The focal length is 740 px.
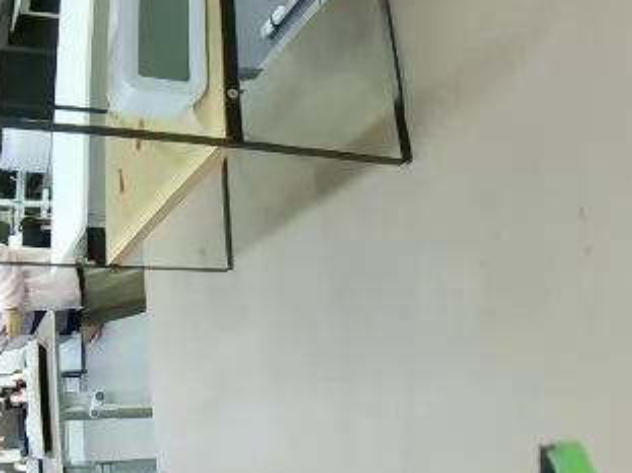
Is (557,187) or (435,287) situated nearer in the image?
(557,187)

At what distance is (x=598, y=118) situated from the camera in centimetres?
41.9

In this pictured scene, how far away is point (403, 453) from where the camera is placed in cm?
58.4

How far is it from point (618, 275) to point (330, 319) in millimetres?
347

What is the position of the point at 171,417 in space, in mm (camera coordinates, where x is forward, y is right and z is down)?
(1145, -234, 292)

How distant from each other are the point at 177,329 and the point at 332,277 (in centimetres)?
48.6

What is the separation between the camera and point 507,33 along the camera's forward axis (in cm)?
49.0

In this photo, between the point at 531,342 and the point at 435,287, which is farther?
the point at 435,287

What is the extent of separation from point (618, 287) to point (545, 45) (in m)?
0.168

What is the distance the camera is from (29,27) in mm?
5909

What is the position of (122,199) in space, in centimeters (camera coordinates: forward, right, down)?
(79.0, -21.3, -4.1)

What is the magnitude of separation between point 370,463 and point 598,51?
1.310ft

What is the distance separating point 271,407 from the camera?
2.672 ft

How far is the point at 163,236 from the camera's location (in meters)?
1.196

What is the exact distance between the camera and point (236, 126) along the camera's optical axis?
519mm

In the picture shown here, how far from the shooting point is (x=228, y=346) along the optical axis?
92.6 cm

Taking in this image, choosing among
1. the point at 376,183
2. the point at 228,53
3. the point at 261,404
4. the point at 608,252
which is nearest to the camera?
the point at 608,252

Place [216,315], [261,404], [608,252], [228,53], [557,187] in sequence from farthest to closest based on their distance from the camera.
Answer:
[216,315]
[261,404]
[228,53]
[557,187]
[608,252]

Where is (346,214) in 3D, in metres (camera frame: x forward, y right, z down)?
(0.678, 0.028, -0.021)

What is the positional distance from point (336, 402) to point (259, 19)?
2.087 metres

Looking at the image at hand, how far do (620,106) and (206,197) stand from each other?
70.1 centimetres

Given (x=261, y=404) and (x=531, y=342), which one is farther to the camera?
(x=261, y=404)

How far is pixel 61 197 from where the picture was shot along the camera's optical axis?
7.519ft
